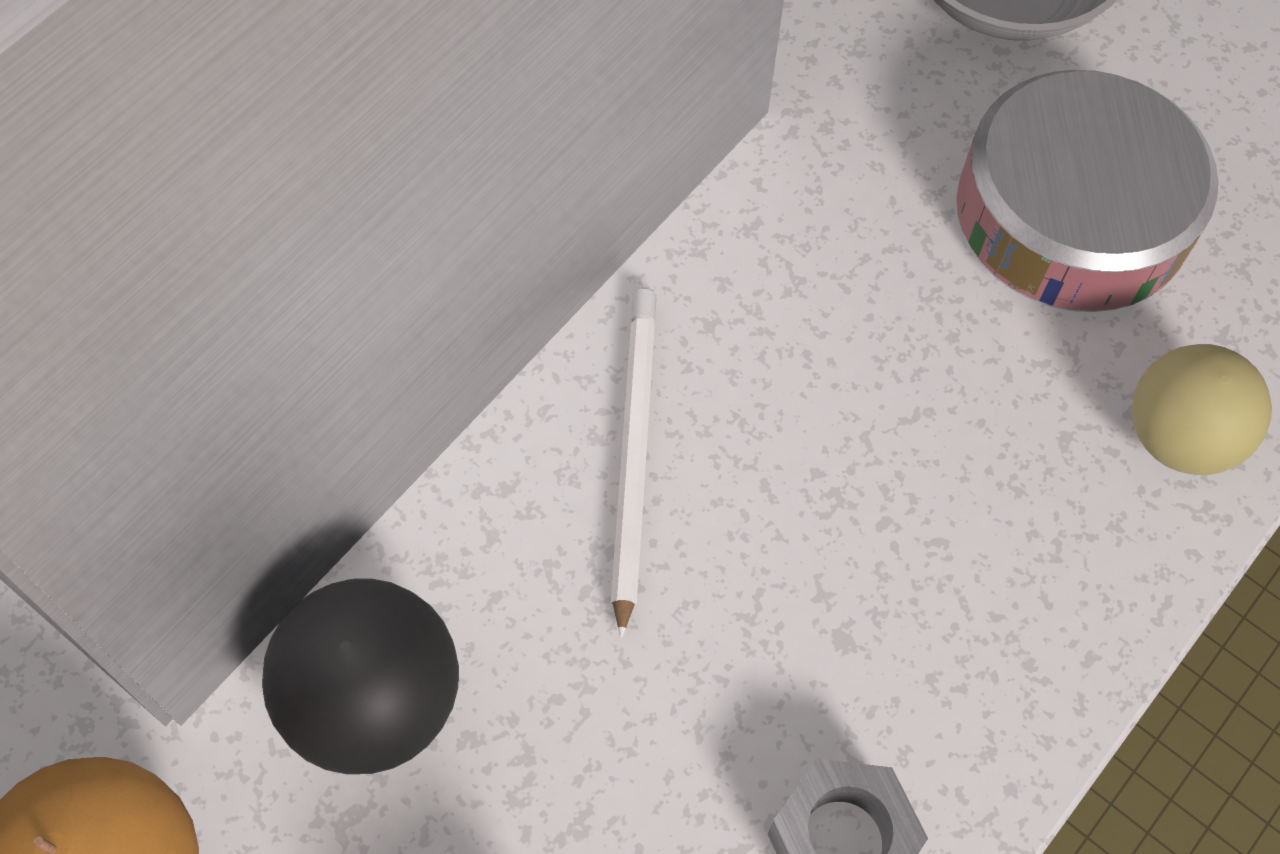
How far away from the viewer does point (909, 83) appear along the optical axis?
1.877 feet

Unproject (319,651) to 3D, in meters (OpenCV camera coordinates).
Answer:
(-0.089, 0.062, 0.412)

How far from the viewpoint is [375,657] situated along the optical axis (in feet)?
1.35

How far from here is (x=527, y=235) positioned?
1.488ft

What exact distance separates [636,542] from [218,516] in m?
0.14

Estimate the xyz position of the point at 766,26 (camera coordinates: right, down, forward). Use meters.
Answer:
(0.043, -0.137, 0.512)

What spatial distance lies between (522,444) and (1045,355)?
0.605ft

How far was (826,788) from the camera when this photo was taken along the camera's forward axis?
0.43 m

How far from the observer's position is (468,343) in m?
0.47

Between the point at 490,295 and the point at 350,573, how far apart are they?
10.3 centimetres

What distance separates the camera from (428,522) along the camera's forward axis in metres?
0.49

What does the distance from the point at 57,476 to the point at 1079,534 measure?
31.8cm

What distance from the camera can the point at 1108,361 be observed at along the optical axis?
51.9 centimetres

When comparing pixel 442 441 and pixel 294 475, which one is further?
pixel 442 441

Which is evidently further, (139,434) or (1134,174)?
(1134,174)

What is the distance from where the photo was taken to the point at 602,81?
17.04 inches

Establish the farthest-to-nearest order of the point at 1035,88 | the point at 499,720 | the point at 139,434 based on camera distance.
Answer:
the point at 1035,88
the point at 499,720
the point at 139,434
